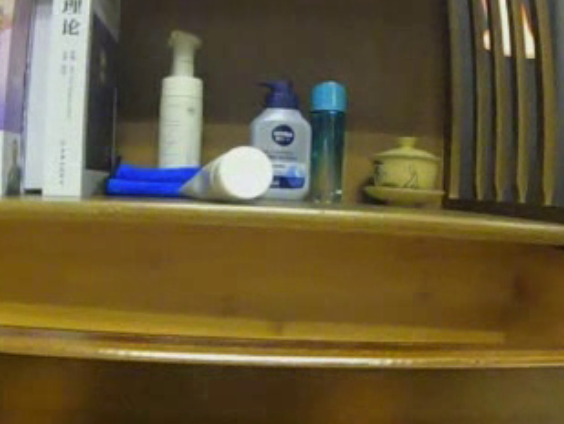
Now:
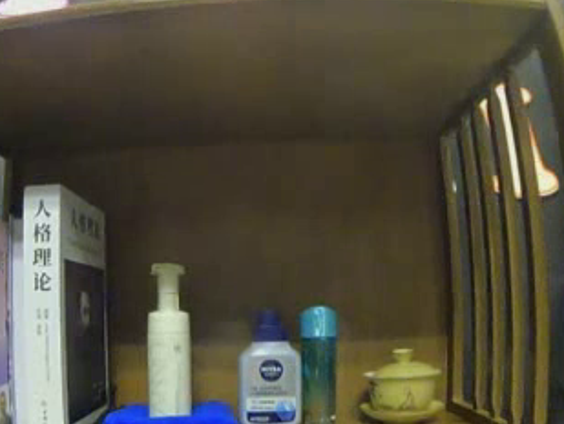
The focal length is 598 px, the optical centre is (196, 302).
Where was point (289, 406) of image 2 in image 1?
[298, 172]
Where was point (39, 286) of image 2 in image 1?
[67, 30]
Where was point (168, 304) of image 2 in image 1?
[183, 71]
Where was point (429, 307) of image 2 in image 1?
[428, 116]
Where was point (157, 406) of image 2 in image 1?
[168, 160]
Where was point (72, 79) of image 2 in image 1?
out of view
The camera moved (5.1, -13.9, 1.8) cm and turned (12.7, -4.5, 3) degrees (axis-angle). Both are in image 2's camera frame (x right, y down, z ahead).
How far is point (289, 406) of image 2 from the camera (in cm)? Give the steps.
In image 1: (298, 172)
Lens distortion: too large to triangulate
Depth ≈ 57.5 cm
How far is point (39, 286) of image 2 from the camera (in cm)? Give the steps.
In image 1: (67, 30)
Lens distortion: too large to triangulate
Depth ≈ 51.2 cm
